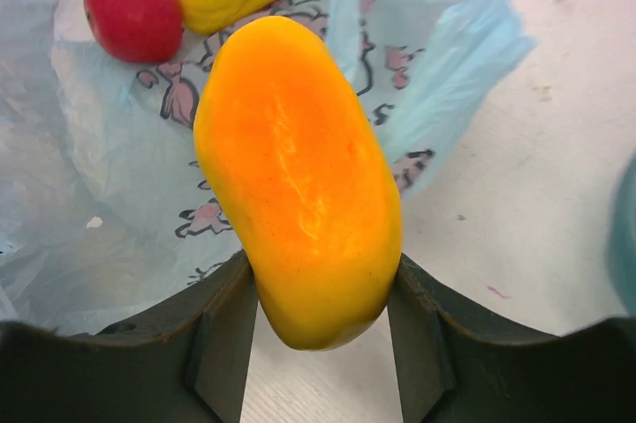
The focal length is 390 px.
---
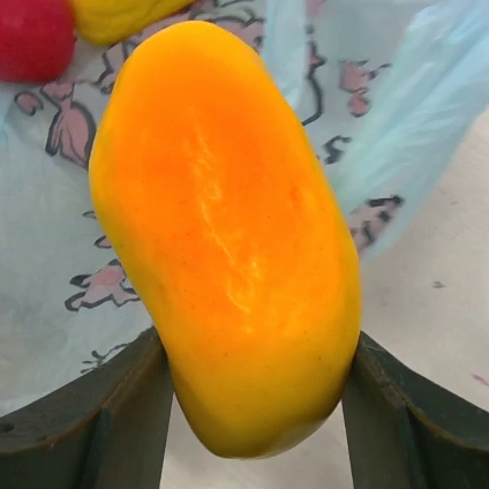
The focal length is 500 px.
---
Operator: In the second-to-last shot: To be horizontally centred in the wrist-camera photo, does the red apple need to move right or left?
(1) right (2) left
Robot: 1
